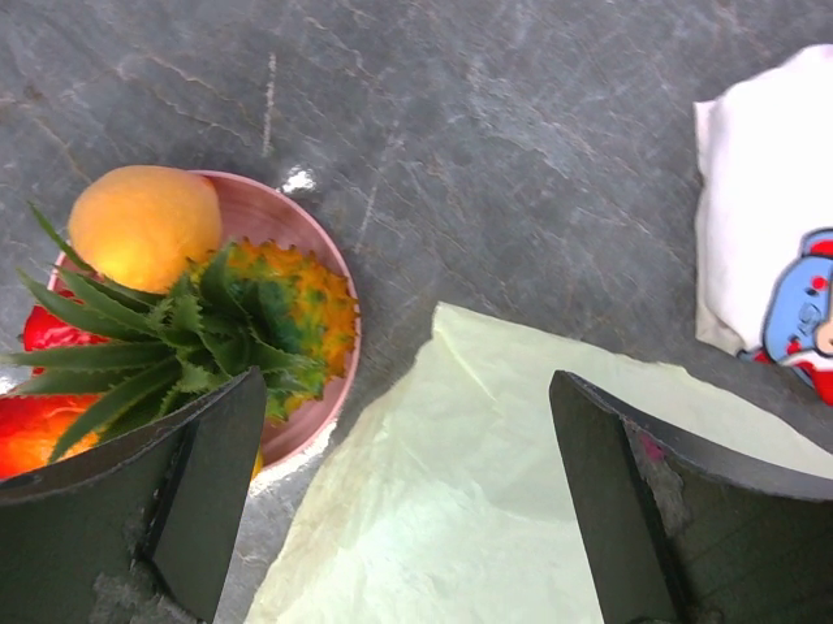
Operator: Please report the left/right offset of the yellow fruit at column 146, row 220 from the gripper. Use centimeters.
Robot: left 13.8 centimeters
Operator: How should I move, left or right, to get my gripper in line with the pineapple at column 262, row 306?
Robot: left
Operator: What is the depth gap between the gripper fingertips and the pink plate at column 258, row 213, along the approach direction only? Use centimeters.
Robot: 18.9 centimeters
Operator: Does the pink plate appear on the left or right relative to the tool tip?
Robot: left
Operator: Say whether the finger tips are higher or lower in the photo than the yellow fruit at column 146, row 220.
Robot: lower
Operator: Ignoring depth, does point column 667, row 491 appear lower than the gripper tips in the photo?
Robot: yes
